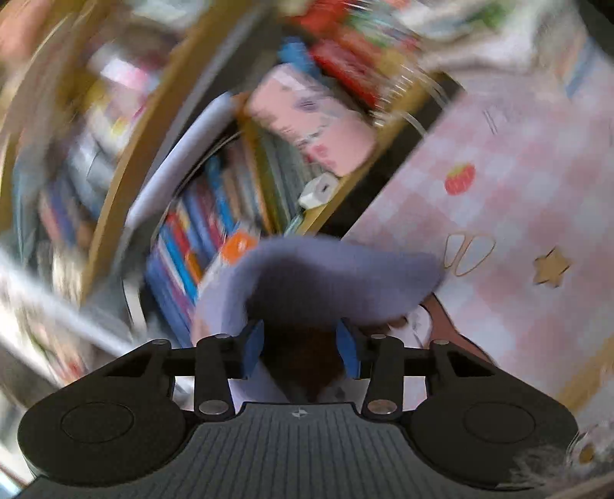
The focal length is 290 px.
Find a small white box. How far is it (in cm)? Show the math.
Pixel: (318, 189)
Edge pixels: (304, 209), (332, 174)
Apparent span = √((332 − 304)² + (209 − 174)²) = 45 px
Real span ≈ 6.4 cm
Depth = focal length × real span / apparent span = 290 × 6.4 / 45 = 41.2 cm
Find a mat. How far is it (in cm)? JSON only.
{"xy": [517, 211], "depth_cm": 13.8}
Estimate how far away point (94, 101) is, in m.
0.348
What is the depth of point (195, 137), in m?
0.348
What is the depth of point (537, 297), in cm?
10.6
